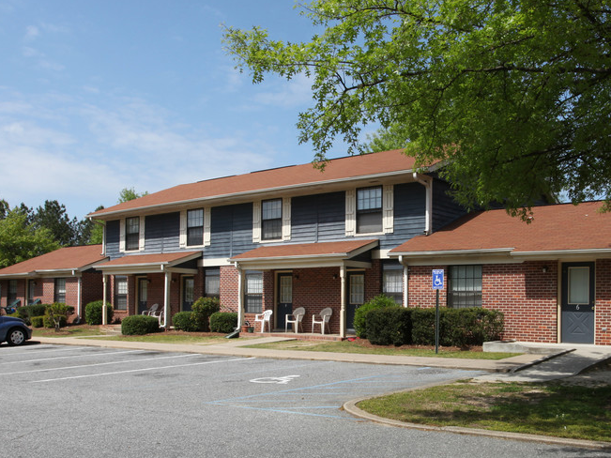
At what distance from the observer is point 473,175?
38.4 feet

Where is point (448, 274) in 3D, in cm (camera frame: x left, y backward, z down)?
(-463, -2061, 148)

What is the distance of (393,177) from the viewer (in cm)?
2249

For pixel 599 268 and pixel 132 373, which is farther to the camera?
pixel 599 268

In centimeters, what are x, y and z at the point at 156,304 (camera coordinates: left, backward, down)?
(691, -3094, 356)

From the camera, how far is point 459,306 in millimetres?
20317

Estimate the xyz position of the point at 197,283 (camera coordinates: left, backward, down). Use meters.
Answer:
(4.70, -29.02, 2.44)

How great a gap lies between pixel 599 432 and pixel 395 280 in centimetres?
1496

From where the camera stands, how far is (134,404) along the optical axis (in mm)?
10012

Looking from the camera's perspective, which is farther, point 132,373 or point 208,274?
point 208,274

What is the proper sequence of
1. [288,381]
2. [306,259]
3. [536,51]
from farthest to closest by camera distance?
[306,259] → [288,381] → [536,51]

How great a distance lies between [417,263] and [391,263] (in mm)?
1534

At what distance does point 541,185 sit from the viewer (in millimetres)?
11196

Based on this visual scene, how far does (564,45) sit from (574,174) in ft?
12.2

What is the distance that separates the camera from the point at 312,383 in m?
12.5

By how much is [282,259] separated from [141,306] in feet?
37.4

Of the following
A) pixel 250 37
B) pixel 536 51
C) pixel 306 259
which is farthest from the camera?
pixel 306 259

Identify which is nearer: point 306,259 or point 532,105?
point 532,105

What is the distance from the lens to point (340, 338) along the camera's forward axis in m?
22.3

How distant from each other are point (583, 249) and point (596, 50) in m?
10.3

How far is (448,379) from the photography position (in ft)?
41.6

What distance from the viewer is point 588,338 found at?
17592 mm

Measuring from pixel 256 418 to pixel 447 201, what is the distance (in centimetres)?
1597
